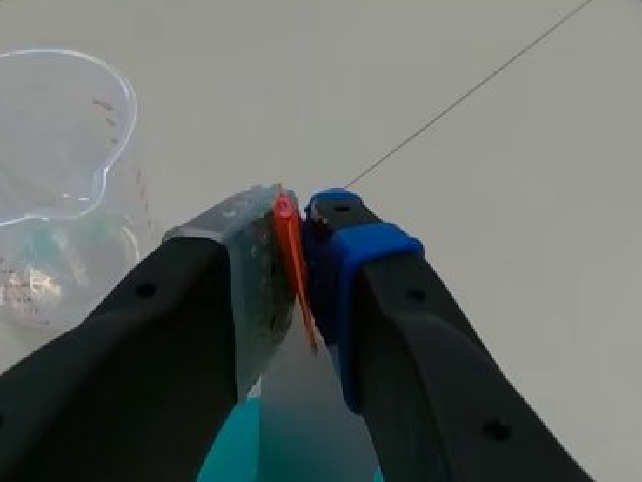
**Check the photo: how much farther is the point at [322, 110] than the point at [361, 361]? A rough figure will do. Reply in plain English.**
0.27 m, approximately.

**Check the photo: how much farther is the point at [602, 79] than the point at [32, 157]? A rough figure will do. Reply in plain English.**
0.07 m, approximately.

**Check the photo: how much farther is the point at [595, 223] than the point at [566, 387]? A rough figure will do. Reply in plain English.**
0.05 m, approximately.

